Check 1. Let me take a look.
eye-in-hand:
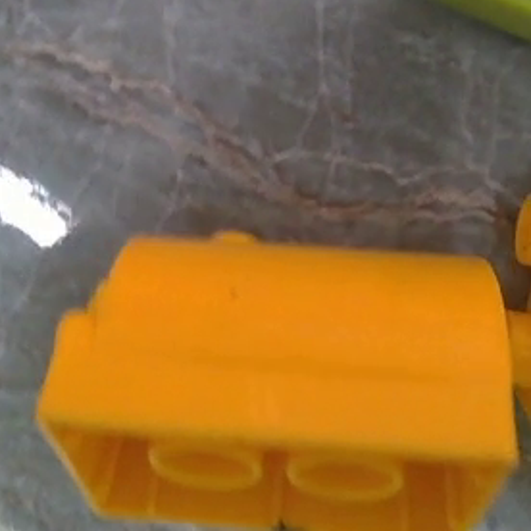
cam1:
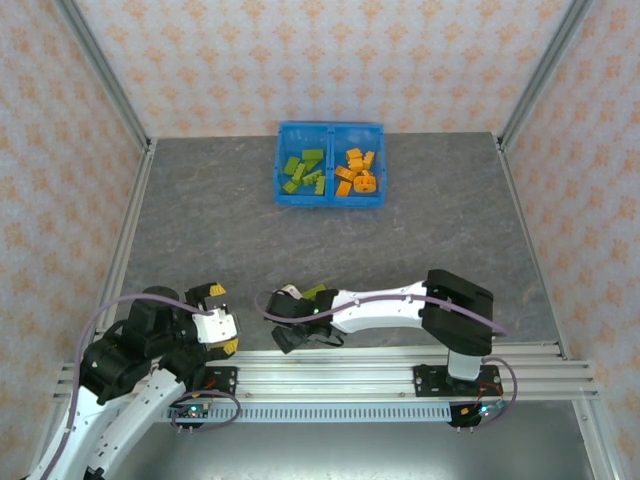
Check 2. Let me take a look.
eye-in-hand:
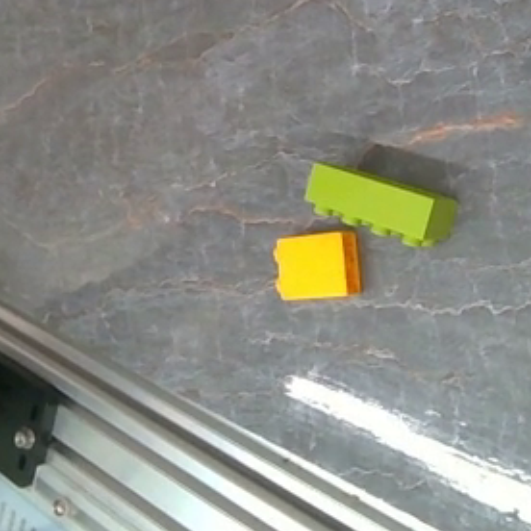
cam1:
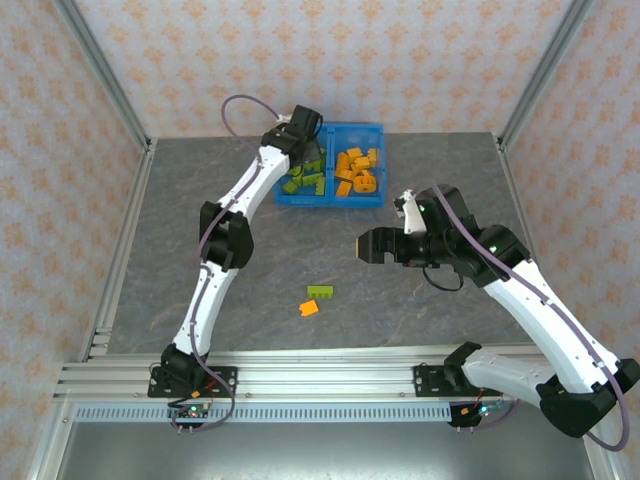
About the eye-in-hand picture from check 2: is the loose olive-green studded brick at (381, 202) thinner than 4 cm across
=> Yes.
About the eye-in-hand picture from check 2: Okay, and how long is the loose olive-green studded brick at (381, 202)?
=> 7.1 cm.
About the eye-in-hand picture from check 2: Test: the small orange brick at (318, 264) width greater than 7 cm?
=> No.
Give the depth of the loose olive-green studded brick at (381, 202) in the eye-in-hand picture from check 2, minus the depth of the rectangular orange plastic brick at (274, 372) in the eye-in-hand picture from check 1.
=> 26.5 cm.
